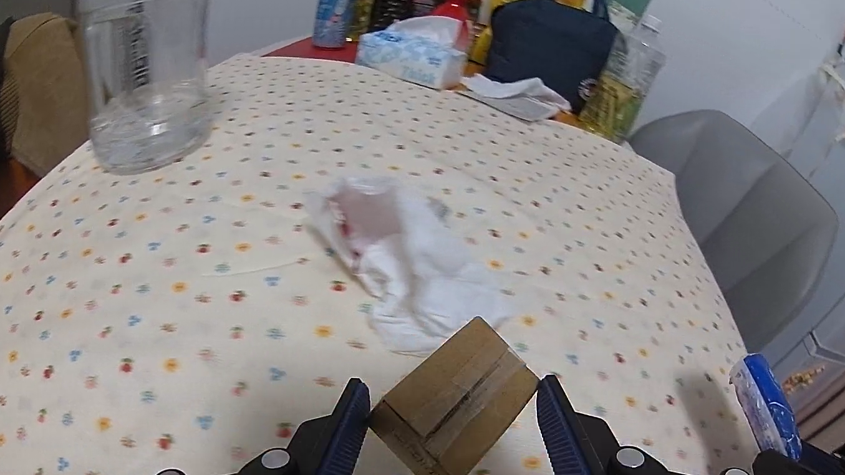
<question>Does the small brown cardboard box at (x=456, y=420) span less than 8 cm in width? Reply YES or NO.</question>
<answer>YES</answer>
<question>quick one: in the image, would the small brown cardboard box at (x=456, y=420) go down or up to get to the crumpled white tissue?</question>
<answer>up</answer>
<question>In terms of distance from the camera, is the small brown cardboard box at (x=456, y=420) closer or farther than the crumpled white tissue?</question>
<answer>closer</answer>
